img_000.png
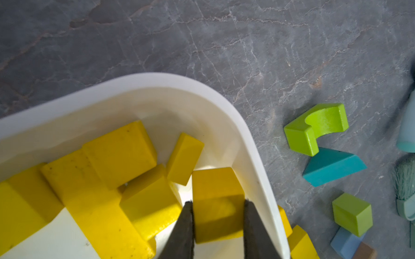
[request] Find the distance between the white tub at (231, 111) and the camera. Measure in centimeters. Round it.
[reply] 8cm
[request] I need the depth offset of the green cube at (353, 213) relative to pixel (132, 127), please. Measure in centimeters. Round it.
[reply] 9cm
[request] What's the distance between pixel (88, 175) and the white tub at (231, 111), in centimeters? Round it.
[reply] 10cm
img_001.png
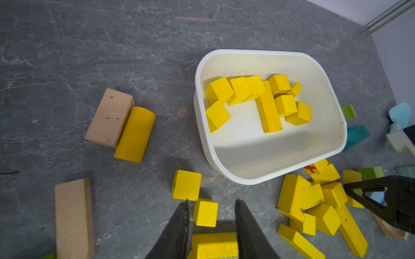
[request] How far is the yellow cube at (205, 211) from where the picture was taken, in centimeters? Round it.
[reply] 18cm
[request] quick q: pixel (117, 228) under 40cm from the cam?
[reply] Yes
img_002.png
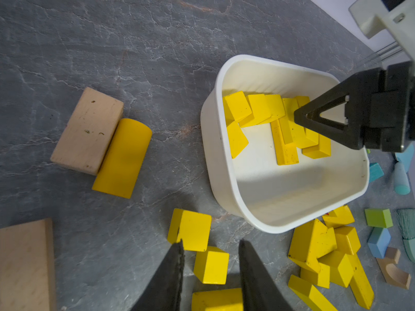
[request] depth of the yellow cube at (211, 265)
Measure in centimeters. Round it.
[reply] 16cm
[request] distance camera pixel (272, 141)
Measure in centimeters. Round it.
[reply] 26cm
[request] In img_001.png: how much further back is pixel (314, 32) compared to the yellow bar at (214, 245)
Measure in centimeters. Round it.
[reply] 24cm
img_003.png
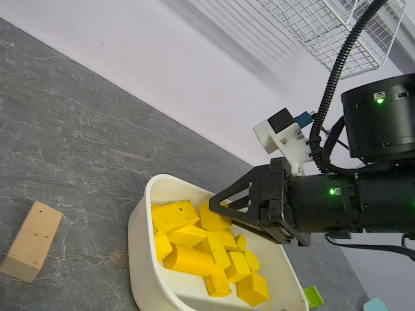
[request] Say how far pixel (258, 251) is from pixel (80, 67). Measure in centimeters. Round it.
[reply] 44cm
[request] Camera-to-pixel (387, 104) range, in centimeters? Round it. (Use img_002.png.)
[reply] 14cm
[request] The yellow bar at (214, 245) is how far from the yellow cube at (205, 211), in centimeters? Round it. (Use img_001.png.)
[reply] 3cm
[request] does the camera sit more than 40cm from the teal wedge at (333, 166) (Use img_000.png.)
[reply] No
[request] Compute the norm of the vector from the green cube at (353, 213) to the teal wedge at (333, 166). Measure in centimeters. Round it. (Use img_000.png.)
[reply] 7cm
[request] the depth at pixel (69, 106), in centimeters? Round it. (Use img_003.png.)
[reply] 40cm
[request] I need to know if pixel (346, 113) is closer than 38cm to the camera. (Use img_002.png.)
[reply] Yes
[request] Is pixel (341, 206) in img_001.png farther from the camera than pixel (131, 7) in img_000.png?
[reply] Yes
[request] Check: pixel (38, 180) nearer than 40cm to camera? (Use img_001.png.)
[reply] Yes
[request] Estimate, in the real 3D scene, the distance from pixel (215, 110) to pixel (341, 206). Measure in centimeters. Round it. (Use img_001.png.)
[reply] 28cm
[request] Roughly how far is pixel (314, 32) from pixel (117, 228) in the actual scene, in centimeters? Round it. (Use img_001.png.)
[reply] 59cm
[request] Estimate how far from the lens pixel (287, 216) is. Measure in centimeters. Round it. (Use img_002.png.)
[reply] 18cm
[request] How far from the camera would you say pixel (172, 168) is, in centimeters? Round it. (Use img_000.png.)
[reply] 11cm
